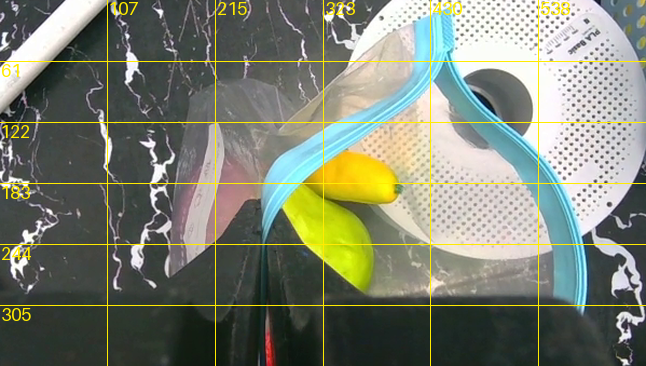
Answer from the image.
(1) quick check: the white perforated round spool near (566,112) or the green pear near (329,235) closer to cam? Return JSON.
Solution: {"estimate": "green pear"}
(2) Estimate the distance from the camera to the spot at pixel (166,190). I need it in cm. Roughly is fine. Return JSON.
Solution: {"estimate_cm": 38}
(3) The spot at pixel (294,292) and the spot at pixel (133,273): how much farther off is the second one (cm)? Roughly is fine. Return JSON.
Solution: {"estimate_cm": 30}
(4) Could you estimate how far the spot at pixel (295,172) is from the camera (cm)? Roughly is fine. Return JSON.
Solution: {"estimate_cm": 13}
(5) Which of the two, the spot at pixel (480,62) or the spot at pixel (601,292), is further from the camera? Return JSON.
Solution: {"estimate": "spot at pixel (601,292)"}
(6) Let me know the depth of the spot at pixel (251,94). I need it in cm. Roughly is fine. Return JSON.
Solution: {"estimate_cm": 38}
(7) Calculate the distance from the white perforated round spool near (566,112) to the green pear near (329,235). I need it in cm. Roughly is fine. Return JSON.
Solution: {"estimate_cm": 18}
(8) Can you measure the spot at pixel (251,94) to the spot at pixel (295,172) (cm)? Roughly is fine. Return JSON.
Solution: {"estimate_cm": 27}
